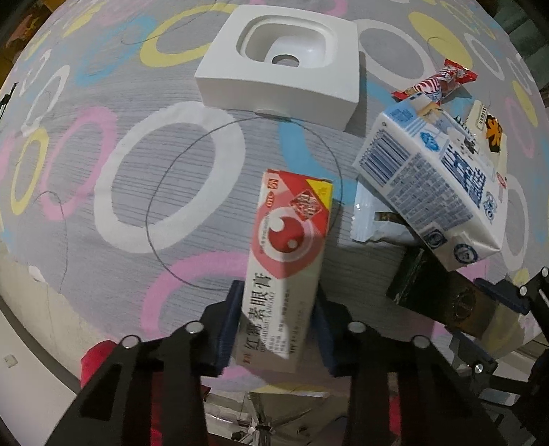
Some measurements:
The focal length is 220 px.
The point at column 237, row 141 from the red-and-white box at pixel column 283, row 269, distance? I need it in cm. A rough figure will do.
~10 cm
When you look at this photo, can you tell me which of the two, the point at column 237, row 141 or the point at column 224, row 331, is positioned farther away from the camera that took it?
the point at column 237, row 141
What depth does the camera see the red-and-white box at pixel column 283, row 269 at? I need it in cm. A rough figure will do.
~10 cm
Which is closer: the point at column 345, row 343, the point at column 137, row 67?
the point at column 345, row 343
